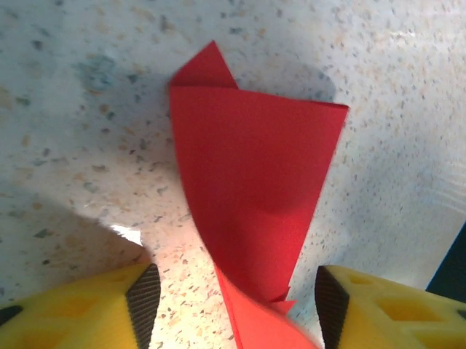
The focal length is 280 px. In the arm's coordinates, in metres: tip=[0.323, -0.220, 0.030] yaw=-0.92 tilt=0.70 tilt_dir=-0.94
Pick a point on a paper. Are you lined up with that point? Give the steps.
Paper: pixel (255, 195)
Going straight down, the gripper lands at: (206, 248)
Error right in the image ≈ 0.019 m
Error up in the image ≈ 0.018 m
Image right, in the arm's axes = (cos(yaw), sin(yaw)) = (cos(-0.92), sin(-0.92)) = (0.606, -0.796)
Image up, in the arm's axes = (-sin(yaw), cos(yaw)) = (0.796, 0.606)
Move = error right * image right + error up * image up = 0.019 * (0.606, -0.796) + 0.018 * (0.796, 0.606) = (0.026, -0.004) m
New position = tip + move = (0.323, -0.220) + (0.026, -0.004) = (0.349, -0.224) m
Length of the move = sqrt(0.026^2 + (-0.004)^2) = 0.026 m
Lined up (within 0.02 m)? 0.026 >= 0.02, so no
